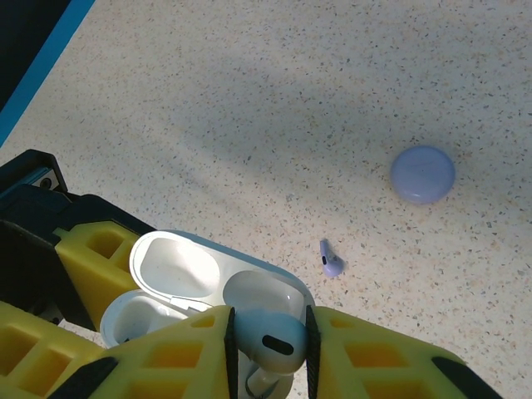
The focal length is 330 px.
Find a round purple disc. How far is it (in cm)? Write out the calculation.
Location: (421, 169)
Edge pixels: (417, 146), (428, 202)
Span in the image = √((428 - 417)² + (202 - 146)²) = 57 px
Real span ≈ 4.8 cm
Depth = focal length · real span / span in the image = 330 · 4.8 / 57 = 27.8 cm
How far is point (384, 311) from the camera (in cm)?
26.5
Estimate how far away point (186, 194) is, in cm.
36.0
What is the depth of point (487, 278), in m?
0.246
